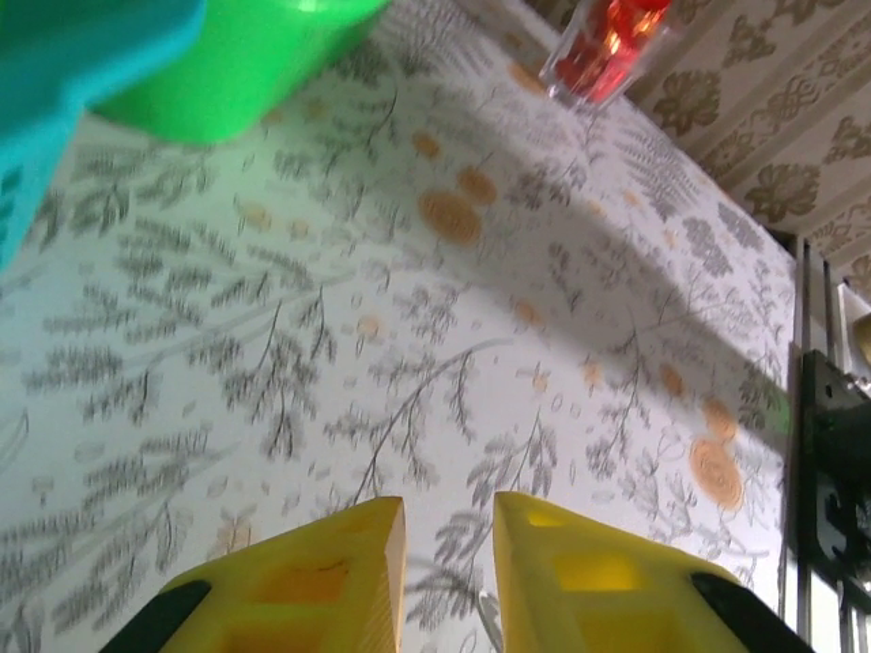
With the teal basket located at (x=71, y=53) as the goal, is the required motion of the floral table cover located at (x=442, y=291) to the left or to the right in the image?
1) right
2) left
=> 2)
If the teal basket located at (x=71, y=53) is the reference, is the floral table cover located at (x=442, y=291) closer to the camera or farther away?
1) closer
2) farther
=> 2)
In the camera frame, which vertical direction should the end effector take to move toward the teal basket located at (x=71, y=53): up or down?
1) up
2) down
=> 1)
